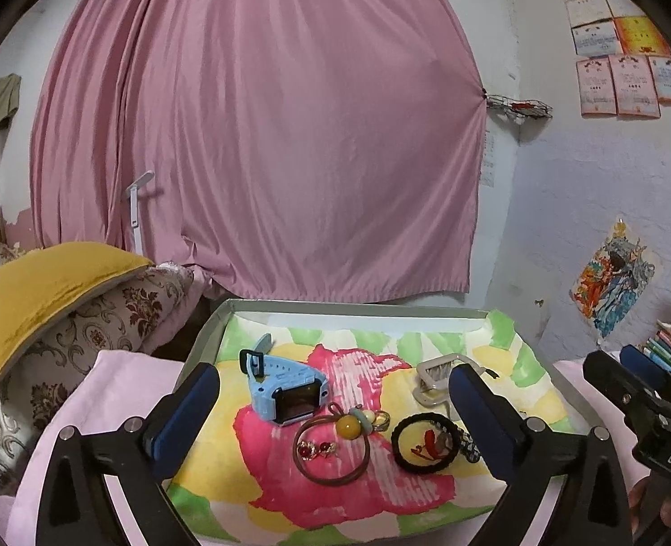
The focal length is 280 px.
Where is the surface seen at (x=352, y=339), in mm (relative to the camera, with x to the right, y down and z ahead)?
(19, 75, 302)

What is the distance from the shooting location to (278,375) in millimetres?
176

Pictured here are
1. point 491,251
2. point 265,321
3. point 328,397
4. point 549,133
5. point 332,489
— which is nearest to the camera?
point 332,489

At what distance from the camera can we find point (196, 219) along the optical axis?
108.0 centimetres

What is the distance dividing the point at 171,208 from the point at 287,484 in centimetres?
123.2

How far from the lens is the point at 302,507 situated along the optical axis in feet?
0.372

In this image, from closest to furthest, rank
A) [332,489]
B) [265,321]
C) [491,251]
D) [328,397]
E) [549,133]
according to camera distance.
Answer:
[332,489]
[328,397]
[265,321]
[549,133]
[491,251]

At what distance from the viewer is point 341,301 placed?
123.3 cm

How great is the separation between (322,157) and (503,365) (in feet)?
3.221

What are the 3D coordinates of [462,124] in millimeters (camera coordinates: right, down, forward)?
(556, -661, 1000)

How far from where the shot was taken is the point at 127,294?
558 mm

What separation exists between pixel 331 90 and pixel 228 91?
0.421 m

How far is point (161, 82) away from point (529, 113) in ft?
5.477

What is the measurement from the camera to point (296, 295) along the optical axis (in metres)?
1.218

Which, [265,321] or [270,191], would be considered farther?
[270,191]

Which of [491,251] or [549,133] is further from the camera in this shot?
[491,251]

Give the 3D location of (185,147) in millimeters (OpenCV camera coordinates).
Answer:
(-628, -537, 950)

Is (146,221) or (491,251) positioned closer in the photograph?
(146,221)

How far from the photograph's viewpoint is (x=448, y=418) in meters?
0.194

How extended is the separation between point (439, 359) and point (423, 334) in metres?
0.097

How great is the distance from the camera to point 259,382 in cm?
18.3

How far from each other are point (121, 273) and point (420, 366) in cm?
68.4

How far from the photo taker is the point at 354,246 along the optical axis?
3.851ft
